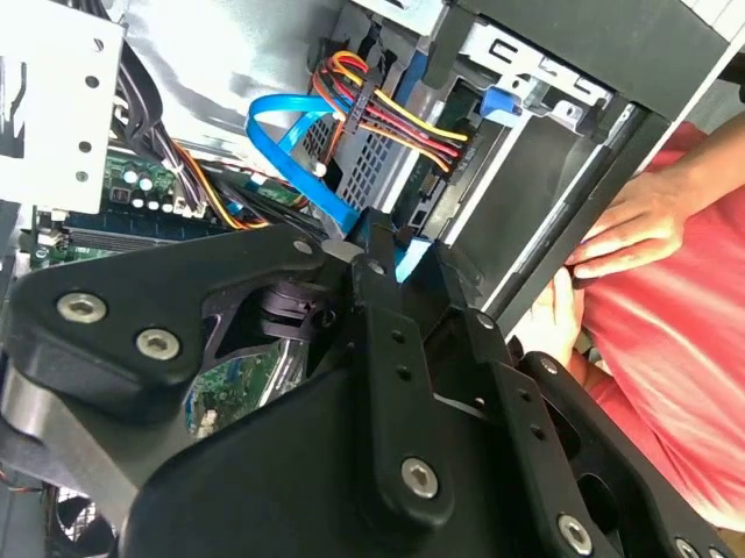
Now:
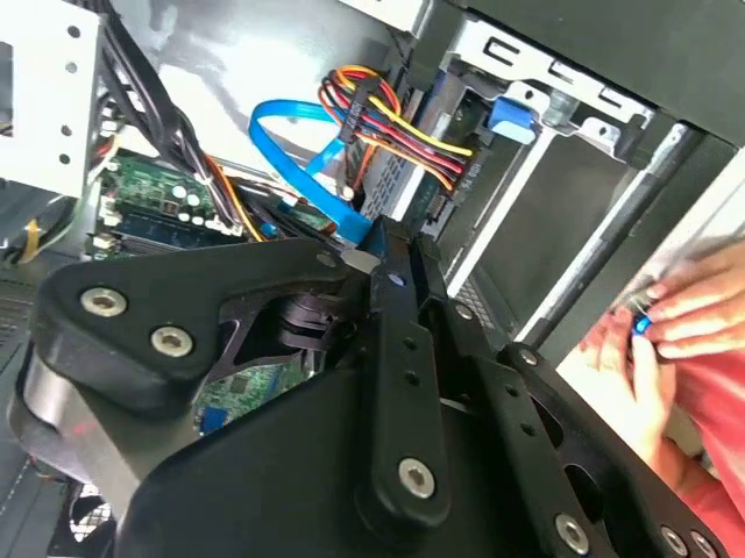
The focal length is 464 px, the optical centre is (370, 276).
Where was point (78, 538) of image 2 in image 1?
[73, 539]
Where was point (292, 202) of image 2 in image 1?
[261, 181]
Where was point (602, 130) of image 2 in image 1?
[569, 111]
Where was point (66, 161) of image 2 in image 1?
[84, 177]
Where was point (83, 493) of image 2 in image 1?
[61, 497]
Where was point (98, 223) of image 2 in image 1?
[40, 218]
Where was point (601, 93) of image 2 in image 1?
[576, 82]
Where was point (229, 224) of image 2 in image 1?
[194, 208]
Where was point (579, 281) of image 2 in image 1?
[545, 240]
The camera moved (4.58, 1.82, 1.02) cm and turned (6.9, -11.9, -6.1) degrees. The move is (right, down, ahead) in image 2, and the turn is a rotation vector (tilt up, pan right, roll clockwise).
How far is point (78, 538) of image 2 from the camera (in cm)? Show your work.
Same point in image 1: (73, 539)
Lens distortion: small
Without the rotation = (73, 539) rotated by (-6.9, 11.9, 6.1) degrees = (152, 556)
Shift in x = 152 - 78 = 74 px
Pixels from centre = 152 - 370 = -218 px
Depth = (focal length * move right - pixels from centre * move ahead) / shift = (464 * 4.58 - (-218) * 1.02) / 74 = (2125.12 - (-222.36)) / 74 = 2347.48 / 74 = 31.7 cm
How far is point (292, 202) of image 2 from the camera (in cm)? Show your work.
Same point in image 1: (261, 181)
Lens distortion: small
Without the rotation = (261, 181) rotated by (-6.9, 11.9, 6.1) degrees = (368, 234)
Shift in x = 368 - 292 = 76 px
Pixels from centre = 368 - 370 = -2 px
Depth = (focal length * move right - pixels from centre * move ahead) / shift = (464 * 4.58 - (-2) * 1.02) / 76 = (2125.12 - (-2.04)) / 76 = 2127.16 / 76 = 28.0 cm
